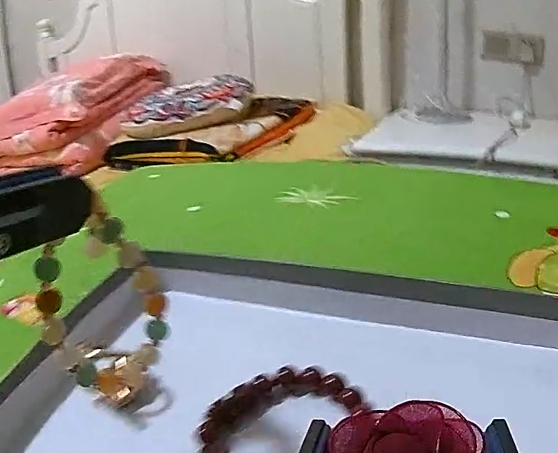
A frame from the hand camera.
[request] Roughly how far is the spot at pixel (457, 356) from the white nightstand @ (474, 138) in the actual scene?
[reply] 946 mm.
[request] which of the pink quilt @ (68, 118) and the white nightstand @ (474, 138) does the camera see from farther away
[reply] The pink quilt.
[request] Using depth, how far is the spot at pixel (61, 140) from the white tray @ (374, 282)?
[reply] 1337 mm.
[request] How much farther from the viewer is the spot at pixel (268, 81) than the white tray @ (374, 282)?
[reply] 1278 mm.
